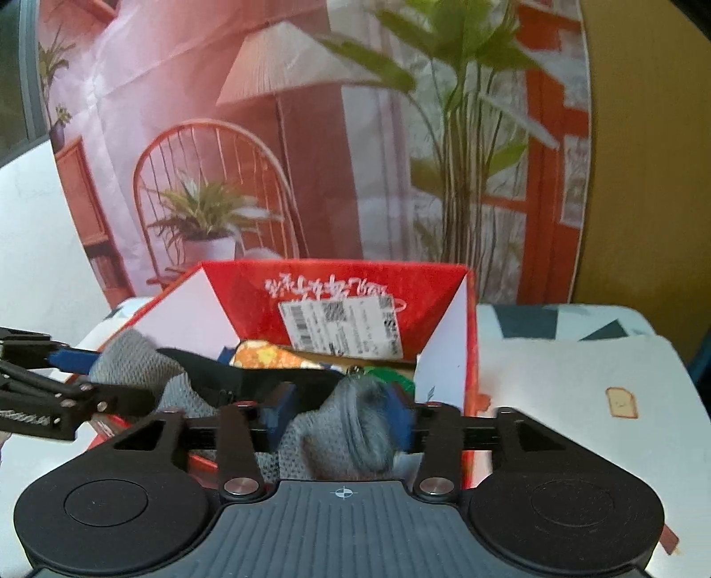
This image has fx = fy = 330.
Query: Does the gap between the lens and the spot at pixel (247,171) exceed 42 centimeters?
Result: Yes
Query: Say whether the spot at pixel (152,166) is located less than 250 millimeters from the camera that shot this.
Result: No
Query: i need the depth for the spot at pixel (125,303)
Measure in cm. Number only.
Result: 61.2
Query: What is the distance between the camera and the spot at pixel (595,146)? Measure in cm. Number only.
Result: 34.5
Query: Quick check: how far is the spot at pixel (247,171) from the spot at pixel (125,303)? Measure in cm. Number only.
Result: 38.8
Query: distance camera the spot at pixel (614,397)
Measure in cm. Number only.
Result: 26.0
